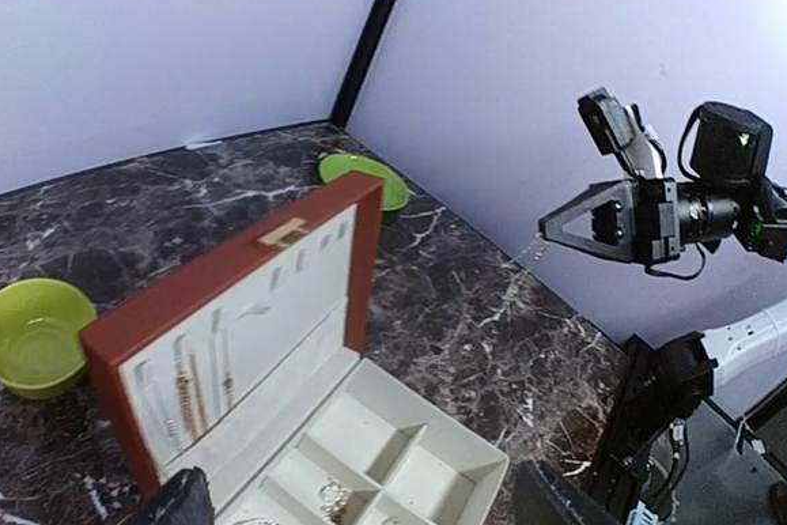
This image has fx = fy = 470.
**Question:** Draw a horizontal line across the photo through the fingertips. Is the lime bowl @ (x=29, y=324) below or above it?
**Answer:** above

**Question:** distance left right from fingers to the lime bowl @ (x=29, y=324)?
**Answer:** left by 300 millimetres

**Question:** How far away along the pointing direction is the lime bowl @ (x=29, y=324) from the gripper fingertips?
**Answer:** 227 millimetres

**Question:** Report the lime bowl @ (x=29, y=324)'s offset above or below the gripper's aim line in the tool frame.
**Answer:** down by 121 millimetres

